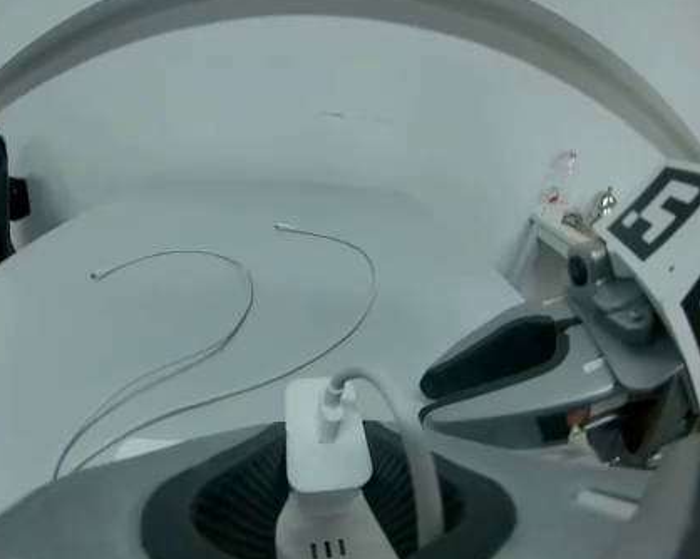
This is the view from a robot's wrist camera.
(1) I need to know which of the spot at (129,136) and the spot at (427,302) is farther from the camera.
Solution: That's the spot at (129,136).
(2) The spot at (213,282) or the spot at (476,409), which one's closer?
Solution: The spot at (476,409) is the nearer one.
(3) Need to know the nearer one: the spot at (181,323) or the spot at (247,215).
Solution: The nearer one is the spot at (181,323).
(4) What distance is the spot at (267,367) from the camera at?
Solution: Approximately 0.197 metres.
